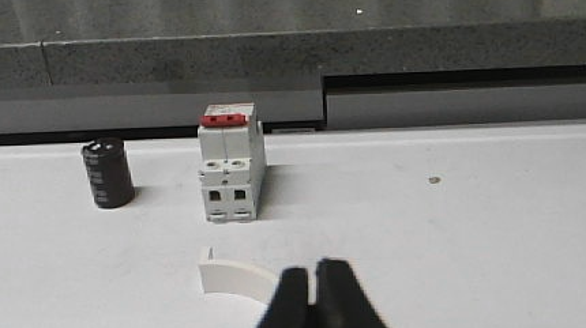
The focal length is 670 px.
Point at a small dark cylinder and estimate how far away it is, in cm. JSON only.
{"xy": [105, 161], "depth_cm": 48.1}
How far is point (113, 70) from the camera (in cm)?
55.1
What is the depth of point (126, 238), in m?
0.466
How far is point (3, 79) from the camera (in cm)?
56.6
